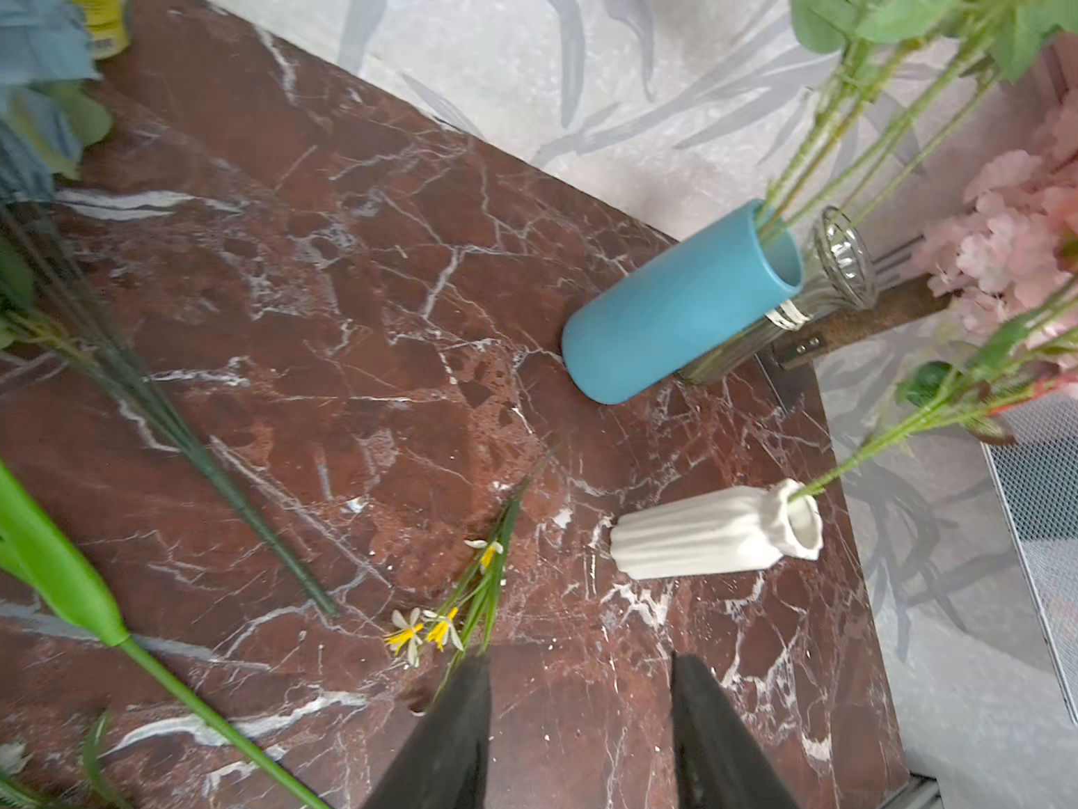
Operator: Using pixel coordinates with the origin at the top-left corner, does the white ribbed vase near column 731, row 529 have a larger x value than the stem near column 127, row 645?
Robot: Yes
Operator: Which way would you flick the stem near column 127, row 645, left or right from the camera's view, to widen its gap to the smaller bloom near column 410, row 624?
Robot: Left
Operator: Which direction, left or right, would you tug the white ribbed vase near column 731, row 529 to get it farther from the middle of the image?
Robot: Right
Operator: Is `depth(the white ribbed vase near column 731, row 529) - depth(the stem near column 127, row 645)` positive or negative?
Robot: Positive
Operator: Would the stem near column 127, row 645 need a longer hook than the white ribbed vase near column 731, row 529 to pull it in to the camera?
Robot: No
